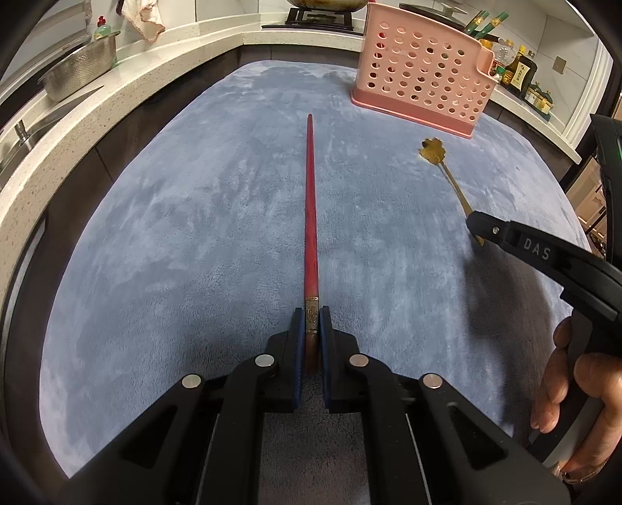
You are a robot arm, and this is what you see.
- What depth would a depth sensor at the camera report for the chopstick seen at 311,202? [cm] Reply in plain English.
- Roughly 16.6 centimeters.
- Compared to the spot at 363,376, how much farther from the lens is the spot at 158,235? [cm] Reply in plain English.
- Around 7.5 centimeters deeper.
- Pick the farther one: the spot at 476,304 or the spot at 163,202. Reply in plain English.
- The spot at 163,202, I'd say.
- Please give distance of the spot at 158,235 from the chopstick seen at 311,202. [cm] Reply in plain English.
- Around 11.3 centimeters, point to point.
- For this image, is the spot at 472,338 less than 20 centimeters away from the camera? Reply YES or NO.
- YES
